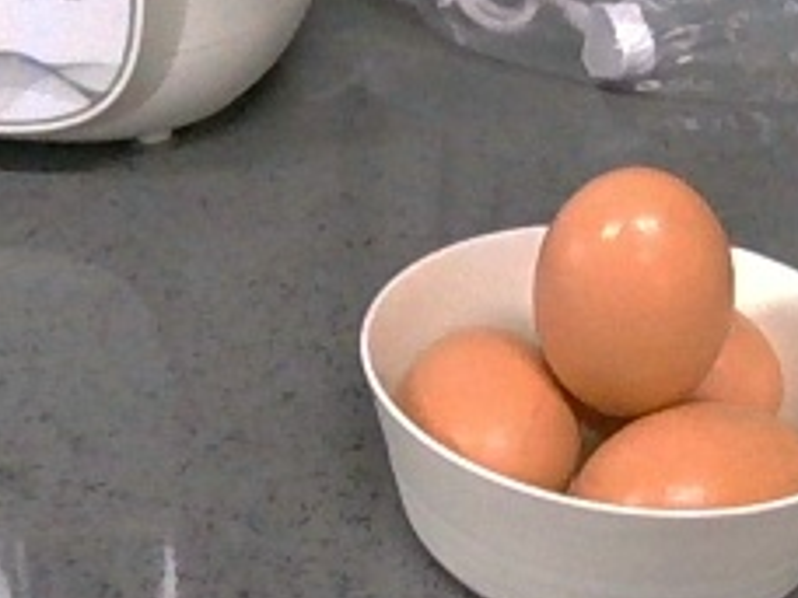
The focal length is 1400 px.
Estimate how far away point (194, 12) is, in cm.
46.9
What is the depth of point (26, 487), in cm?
34.0
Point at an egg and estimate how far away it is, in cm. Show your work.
Position in the image: (631, 267)
Opposite edges: (633, 169), (633, 414)
Size in the image = 414 − 169 = 245 px
Physical size ≈ 5.3 cm
Distance from the camera = focal length × physical size / size in the image = 1400 × 5.3 / 245 = 30.3 cm
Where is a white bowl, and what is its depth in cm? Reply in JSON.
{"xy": [631, 575], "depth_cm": 27.4}
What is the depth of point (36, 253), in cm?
44.6
